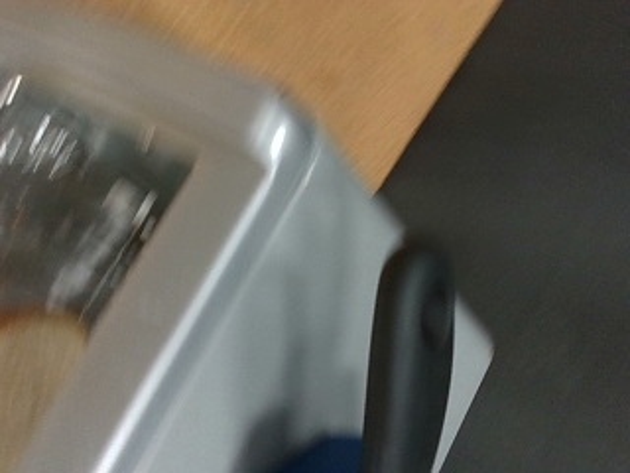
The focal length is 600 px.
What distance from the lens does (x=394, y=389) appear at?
13.8 cm

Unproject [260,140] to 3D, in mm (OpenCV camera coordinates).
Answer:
(-17, -26, 166)

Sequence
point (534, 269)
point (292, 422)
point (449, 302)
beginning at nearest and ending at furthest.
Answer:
point (449, 302) → point (292, 422) → point (534, 269)

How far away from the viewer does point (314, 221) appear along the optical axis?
0.584ft

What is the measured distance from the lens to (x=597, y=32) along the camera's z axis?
55.9cm

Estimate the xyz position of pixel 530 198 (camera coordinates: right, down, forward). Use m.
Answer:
(0.174, -0.030, 0.511)

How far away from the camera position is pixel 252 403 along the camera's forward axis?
0.180 meters

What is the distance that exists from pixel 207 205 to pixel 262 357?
48 millimetres

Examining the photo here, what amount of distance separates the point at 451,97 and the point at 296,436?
485 mm

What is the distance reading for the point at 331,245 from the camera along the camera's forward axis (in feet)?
0.613

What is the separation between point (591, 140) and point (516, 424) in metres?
0.243

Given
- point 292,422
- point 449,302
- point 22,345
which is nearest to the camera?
point 449,302

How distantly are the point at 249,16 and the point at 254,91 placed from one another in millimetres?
287

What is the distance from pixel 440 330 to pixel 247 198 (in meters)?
0.062

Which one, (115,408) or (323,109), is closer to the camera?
(115,408)

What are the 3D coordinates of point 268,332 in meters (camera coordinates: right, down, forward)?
(-0.016, 0.029, 0.177)

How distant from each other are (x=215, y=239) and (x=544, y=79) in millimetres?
488

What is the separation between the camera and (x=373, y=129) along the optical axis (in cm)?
56.3

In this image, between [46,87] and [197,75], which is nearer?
[197,75]

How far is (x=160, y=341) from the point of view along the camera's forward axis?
156 mm

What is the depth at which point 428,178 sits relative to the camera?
1.900 feet

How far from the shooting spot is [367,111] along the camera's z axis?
1.805 feet

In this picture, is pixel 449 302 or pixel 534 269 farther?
pixel 534 269
